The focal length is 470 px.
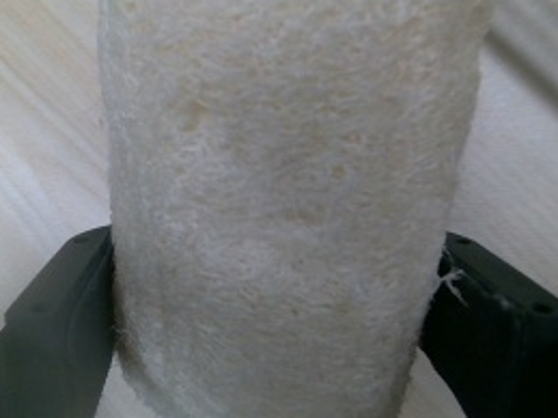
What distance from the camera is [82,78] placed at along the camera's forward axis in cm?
13.0

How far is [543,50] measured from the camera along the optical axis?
0.11 meters

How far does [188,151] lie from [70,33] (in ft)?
0.31

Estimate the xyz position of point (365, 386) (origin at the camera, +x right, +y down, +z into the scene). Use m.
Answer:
(0.013, 0.028, 0.074)

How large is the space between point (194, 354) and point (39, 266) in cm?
9.3

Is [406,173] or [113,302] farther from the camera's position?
[113,302]

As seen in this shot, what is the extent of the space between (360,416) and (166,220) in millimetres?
45

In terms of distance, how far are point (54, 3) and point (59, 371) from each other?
0.11m

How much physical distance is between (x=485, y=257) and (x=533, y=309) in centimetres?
1.5

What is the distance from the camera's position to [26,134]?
0.14 metres

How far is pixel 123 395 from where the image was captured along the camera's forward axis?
0.468 ft

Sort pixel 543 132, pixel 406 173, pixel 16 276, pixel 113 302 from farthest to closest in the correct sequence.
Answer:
pixel 16 276
pixel 543 132
pixel 113 302
pixel 406 173

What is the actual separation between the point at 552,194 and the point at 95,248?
103mm

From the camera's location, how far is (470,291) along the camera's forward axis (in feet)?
0.27

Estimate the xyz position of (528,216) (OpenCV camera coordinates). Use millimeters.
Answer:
(58, 2, 118)

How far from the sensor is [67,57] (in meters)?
0.13

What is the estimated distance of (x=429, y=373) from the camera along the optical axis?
0.13m

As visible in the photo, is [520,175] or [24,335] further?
[520,175]

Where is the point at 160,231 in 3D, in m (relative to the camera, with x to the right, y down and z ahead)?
(-0.017, 0.003, 0.065)

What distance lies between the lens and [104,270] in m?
0.08

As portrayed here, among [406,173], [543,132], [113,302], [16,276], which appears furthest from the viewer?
[16,276]

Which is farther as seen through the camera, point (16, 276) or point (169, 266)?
point (16, 276)

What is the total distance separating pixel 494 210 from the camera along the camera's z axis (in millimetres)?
118
